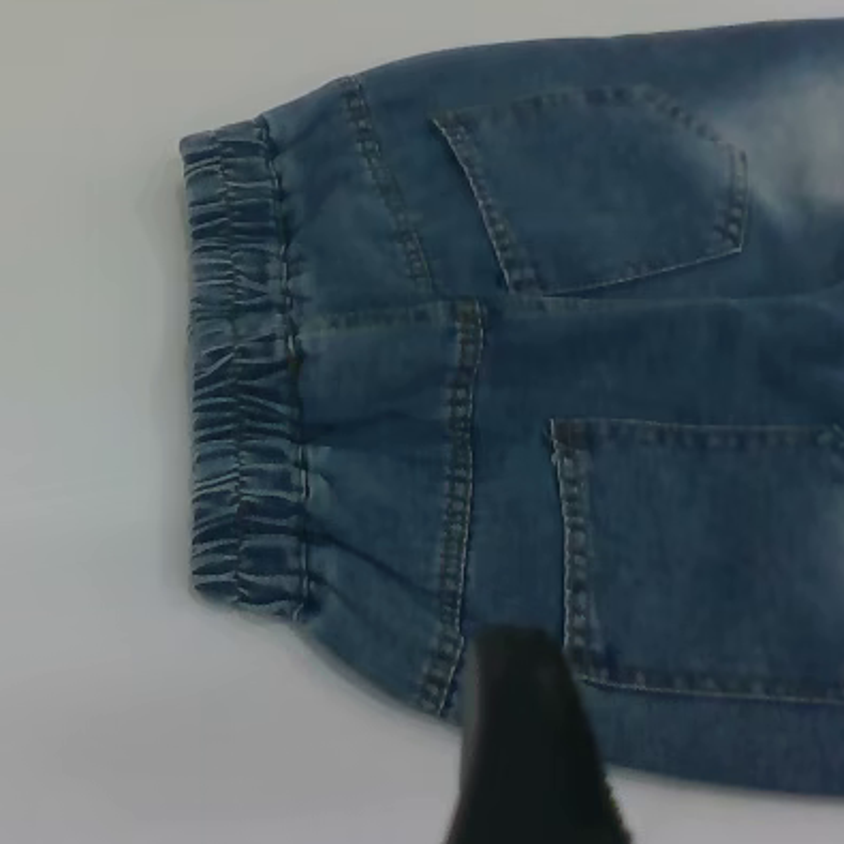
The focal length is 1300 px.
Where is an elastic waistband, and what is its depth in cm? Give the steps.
Pixel: (248, 456)
Edge pixels: (191, 372), (293, 369)
Apparent size = sqrt((293 - 191)^2 + (372 - 369)^2) = 102 px
True size: about 4.2 cm
Depth = focal length * true size / apparent size = 1300 * 4.2 / 102 = 53.5 cm
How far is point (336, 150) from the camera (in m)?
0.618
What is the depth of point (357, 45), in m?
0.697
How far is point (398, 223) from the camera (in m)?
0.593
